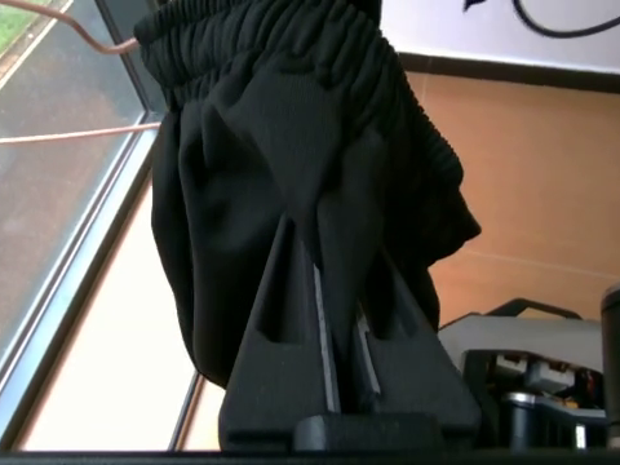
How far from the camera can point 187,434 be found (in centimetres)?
108.2

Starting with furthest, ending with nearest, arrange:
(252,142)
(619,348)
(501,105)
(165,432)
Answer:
(501,105) > (165,432) > (619,348) > (252,142)

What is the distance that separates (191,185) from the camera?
0.145m

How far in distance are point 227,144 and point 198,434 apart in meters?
1.126

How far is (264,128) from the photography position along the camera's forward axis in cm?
12.8

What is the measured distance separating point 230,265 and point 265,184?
0.030 meters

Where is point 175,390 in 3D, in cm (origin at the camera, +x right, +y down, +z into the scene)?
(-37.9, 44.3, 115.4)

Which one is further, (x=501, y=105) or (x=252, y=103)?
(x=501, y=105)

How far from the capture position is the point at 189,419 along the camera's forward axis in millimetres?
1104

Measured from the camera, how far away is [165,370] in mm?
1183

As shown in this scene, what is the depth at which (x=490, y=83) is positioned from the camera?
6.515ft

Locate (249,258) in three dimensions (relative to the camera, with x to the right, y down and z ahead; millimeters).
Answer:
(-20, 9, 141)

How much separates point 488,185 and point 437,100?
48.2cm

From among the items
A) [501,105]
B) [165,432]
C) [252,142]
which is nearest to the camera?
[252,142]

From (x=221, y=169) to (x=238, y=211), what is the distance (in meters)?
0.016

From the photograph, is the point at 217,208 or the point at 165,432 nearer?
the point at 217,208

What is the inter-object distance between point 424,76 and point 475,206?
2.408 feet

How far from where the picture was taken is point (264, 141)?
127mm

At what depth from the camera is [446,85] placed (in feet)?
6.415

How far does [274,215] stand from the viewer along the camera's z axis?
136 mm

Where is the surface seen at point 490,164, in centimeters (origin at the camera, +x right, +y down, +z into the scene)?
(72.6, -27.5, 173.0)

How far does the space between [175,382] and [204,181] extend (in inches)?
45.76

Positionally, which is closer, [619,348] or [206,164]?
[206,164]
